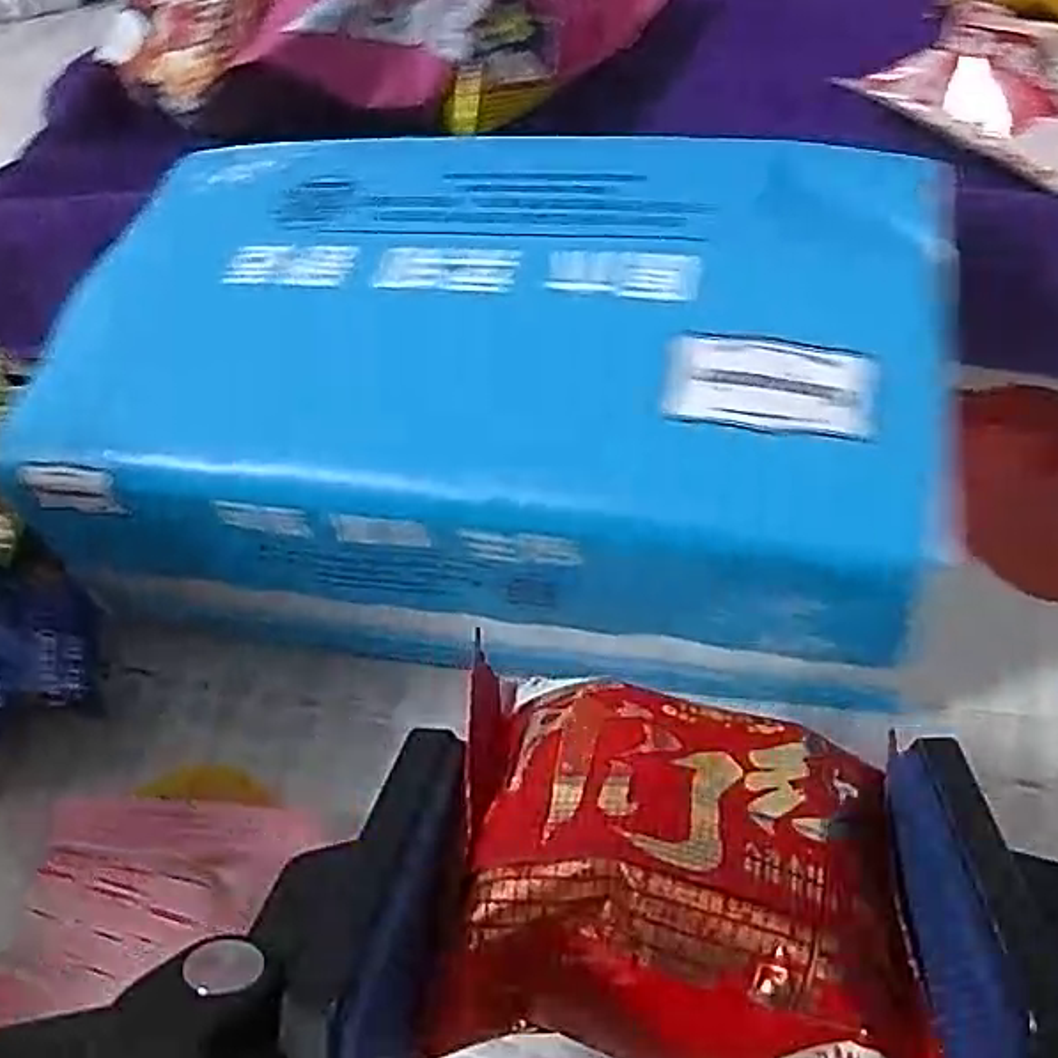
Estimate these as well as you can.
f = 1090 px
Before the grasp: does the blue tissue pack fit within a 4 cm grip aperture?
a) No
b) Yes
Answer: a) No
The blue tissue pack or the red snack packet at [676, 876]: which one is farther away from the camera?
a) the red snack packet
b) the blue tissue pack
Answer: b) the blue tissue pack
